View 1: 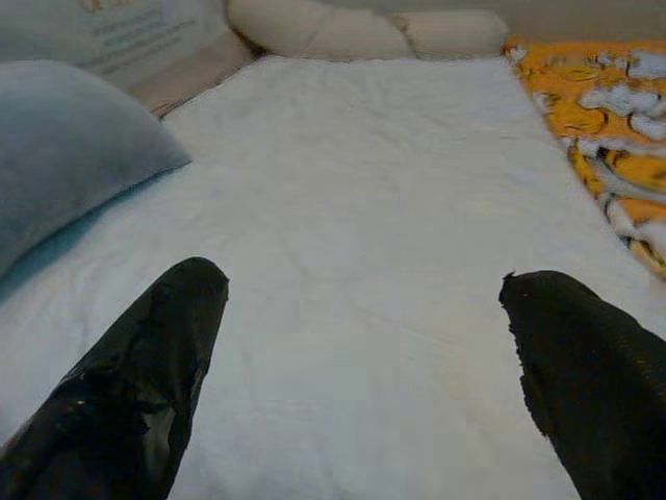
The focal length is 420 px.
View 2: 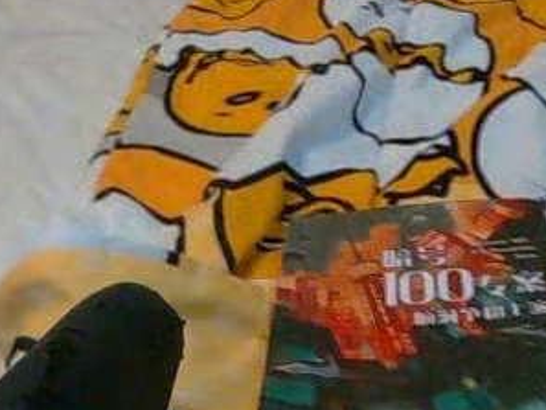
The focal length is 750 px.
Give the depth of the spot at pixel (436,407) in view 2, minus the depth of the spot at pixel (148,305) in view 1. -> 21.5 cm
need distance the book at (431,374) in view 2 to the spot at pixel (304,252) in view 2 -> 10.9 cm
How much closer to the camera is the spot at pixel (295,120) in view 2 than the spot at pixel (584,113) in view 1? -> 28.6 cm
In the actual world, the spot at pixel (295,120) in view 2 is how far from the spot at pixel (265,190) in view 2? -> 6.6 cm
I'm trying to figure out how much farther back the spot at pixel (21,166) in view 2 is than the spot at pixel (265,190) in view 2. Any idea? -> 10.9 cm
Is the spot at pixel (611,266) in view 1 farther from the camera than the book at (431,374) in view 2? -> yes
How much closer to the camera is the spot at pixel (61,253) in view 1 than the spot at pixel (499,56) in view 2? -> 9.6 cm
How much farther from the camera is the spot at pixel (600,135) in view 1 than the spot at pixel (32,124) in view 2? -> 9.6 cm
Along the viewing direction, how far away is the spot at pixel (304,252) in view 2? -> 39.4 cm
